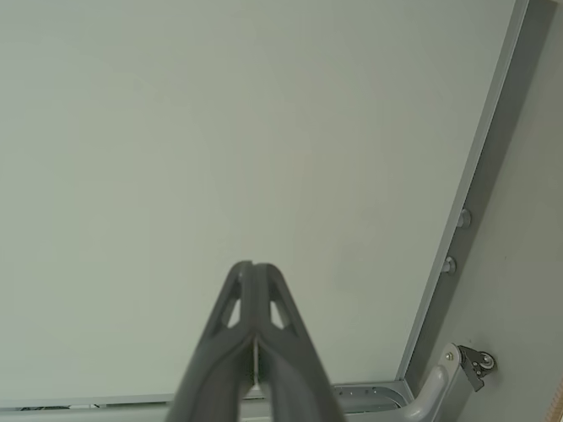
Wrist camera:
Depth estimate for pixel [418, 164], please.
26.6 in
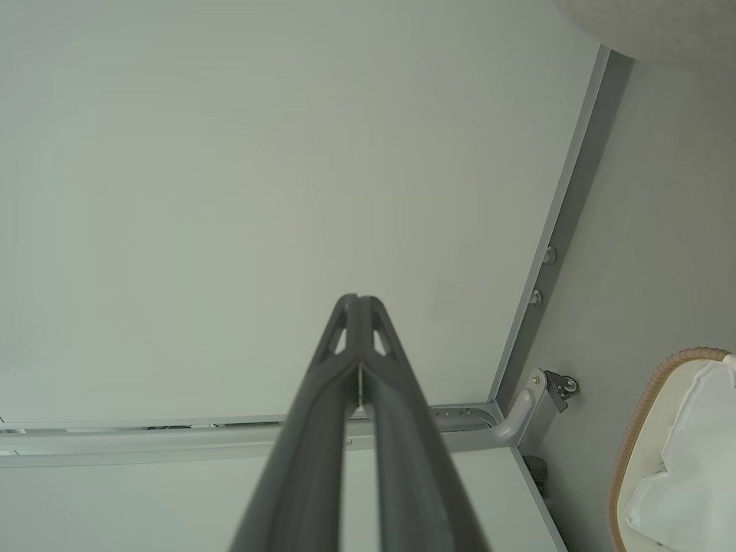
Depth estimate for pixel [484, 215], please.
26.1 in
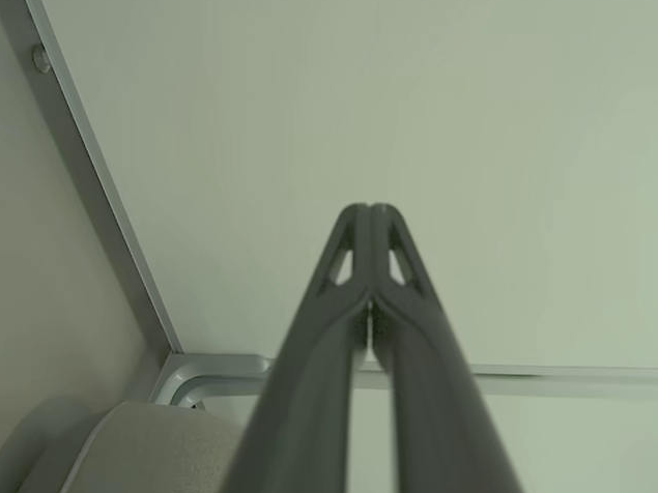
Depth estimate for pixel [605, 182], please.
23.2 in
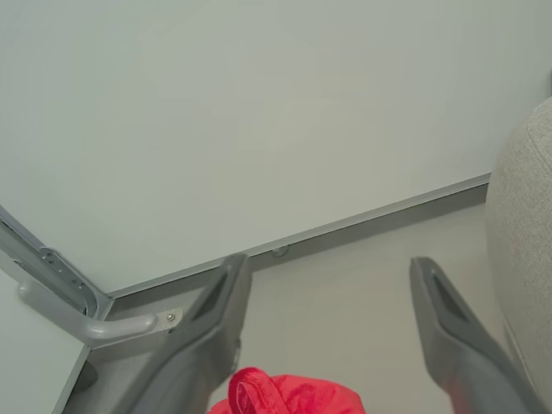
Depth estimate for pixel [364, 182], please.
26.6 in
